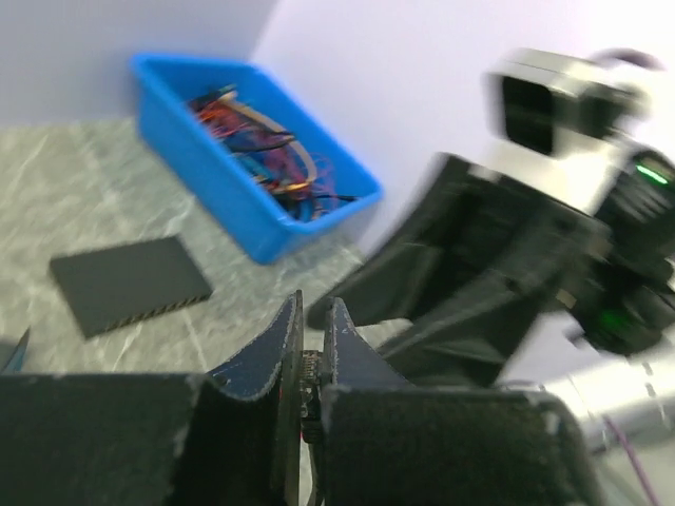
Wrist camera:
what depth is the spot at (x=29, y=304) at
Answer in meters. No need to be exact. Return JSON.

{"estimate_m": 0.43}

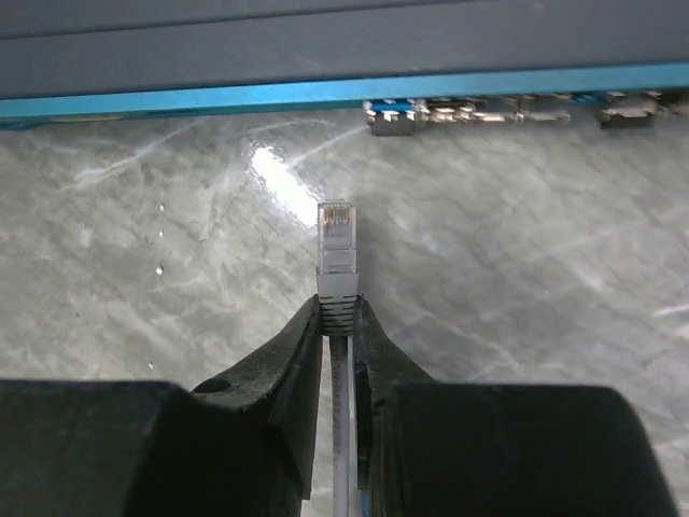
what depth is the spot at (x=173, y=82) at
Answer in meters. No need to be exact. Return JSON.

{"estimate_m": 0.11}

